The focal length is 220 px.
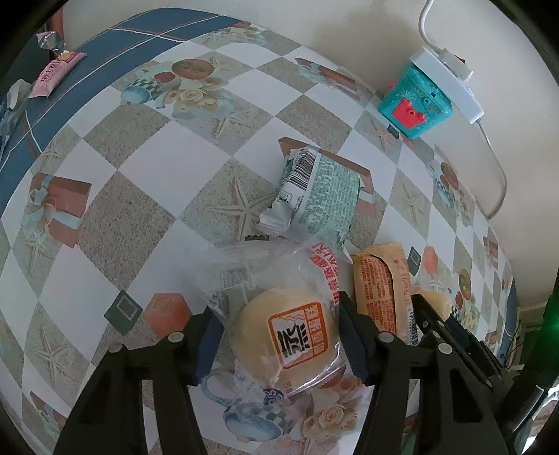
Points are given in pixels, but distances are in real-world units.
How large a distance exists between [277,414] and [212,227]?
138 mm

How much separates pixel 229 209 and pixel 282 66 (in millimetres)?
207

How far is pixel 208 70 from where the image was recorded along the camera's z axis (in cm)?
16.7

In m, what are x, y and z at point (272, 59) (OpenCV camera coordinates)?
(-0.008, -0.229, 0.200)

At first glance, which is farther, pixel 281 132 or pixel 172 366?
pixel 281 132

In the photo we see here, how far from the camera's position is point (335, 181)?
0.458ft

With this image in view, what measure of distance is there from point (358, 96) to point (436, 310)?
27.1 cm

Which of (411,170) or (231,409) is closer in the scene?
(231,409)

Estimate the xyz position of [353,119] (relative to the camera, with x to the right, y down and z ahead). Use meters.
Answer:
(0.085, -0.138, 0.207)

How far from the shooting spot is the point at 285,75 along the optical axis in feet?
0.644

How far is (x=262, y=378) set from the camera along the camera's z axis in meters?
0.087

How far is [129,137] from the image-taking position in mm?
128

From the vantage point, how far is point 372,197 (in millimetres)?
181

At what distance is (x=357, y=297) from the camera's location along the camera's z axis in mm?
143

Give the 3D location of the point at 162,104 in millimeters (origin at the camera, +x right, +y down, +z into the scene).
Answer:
(-104, -122, 143)

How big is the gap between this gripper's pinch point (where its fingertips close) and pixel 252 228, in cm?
4.7

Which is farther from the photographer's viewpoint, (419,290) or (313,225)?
(419,290)

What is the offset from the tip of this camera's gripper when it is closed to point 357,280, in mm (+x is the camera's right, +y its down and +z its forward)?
(56, -7, 11)

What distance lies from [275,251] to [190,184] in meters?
0.081

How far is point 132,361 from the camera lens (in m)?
0.059

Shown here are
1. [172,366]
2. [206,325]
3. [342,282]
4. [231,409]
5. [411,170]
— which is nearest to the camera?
[172,366]

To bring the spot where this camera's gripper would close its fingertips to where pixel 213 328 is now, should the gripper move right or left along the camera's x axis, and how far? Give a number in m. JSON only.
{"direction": "left", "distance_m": 0.029}

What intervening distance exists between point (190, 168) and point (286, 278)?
10.4 cm

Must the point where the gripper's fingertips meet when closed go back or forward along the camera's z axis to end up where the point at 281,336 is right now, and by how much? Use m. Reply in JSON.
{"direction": "back", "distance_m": 0.043}

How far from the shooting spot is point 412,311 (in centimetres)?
13.2

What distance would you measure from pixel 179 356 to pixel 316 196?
11.2cm

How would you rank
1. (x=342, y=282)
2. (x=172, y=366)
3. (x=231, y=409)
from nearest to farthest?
(x=172, y=366) < (x=231, y=409) < (x=342, y=282)
